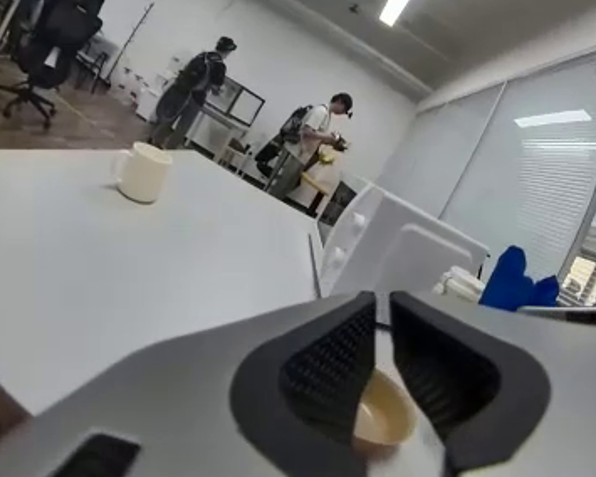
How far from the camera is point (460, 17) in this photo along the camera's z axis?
187.8 cm

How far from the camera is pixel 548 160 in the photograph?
849 millimetres

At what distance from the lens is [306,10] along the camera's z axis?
265.7 centimetres

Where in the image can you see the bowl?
(381, 415)

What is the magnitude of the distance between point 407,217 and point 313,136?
81.28 inches

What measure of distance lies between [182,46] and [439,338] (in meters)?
4.435

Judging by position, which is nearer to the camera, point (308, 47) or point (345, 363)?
point (345, 363)

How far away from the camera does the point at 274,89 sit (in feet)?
10.693

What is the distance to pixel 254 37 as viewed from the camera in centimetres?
303.2

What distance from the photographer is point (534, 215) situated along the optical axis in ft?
2.888

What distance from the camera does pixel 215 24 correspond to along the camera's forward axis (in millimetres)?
2956

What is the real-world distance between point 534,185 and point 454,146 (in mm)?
1065

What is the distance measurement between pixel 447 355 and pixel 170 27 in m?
4.671

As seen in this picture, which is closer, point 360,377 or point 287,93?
point 360,377

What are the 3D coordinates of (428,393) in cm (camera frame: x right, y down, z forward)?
(4.4, 6.1, 8.4)

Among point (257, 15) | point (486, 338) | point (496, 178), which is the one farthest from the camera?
point (257, 15)

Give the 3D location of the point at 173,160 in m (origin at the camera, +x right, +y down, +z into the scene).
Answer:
(-0.394, -0.221, 0.762)

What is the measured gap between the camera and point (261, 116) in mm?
3361
